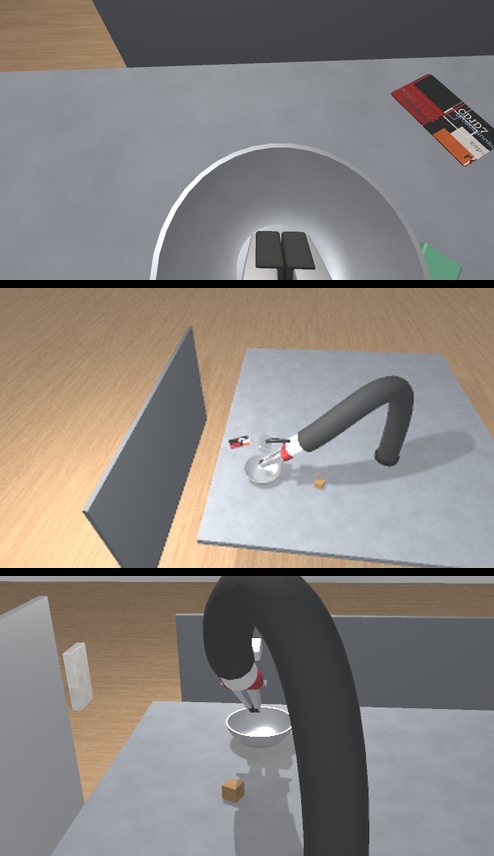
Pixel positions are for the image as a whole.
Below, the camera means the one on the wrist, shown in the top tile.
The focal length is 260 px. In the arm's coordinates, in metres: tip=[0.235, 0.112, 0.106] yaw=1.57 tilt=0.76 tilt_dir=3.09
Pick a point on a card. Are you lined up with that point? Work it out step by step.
Card: at (447, 119)
Where the gripper would land if lowered vertically: (264, 266)
Gap right in the image ≈ 0.165 m
Gap up in the image ≈ 0.123 m
Image right, in the arm's axes = (cos(yaw), sin(yaw)) = (cos(1.57), sin(1.57)) = (0.001, 1.000)
Image up, in the arm's axes = (-sin(yaw), cos(yaw)) = (-1.000, 0.001)
Move = gap right × image right + gap up × image up = 0.165 × (0.001, 1.000) + 0.123 × (-1.000, 0.001) = (-0.123, 0.165) m
Goal = tip + move = (0.235, 0.112) + (-0.123, 0.165) = (0.112, 0.277) m
Distance to move = √((-0.123)² + 0.165²) = 0.206 m
Lined up (within 0.02 m)? 0.206 ≥ 0.02, so no
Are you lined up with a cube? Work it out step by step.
Cube: at (440, 264)
Where the gripper would land if lowered vertically: (264, 266)
Gap right in the image ≈ 0.104 m
Gap up in the image ≈ 0.003 m
Image right, in the arm's axes = (cos(yaw), sin(yaw)) = (cos(1.57), sin(1.57)) = (0.001, 1.000)
Image up, in the arm's axes = (-sin(yaw), cos(yaw)) = (-1.000, 0.001)
Move = gap right × image right + gap up × image up = 0.104 × (0.001, 1.000) + 0.003 × (-1.000, 0.001) = (-0.003, 0.104) m
Goal = tip + move = (0.235, 0.112) + (-0.003, 0.104) = (0.232, 0.216) m
Distance to move = √((-0.003)² + 0.104²) = 0.104 m
Lined up (within 0.02 m)? 0.104 ≥ 0.02, so no
